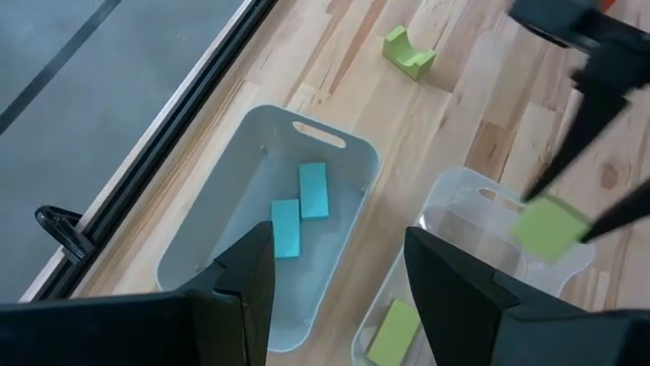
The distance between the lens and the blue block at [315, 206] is 35.1 centimeters.
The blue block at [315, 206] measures 2.9 centimeters across.
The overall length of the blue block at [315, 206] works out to 6.0 centimeters.
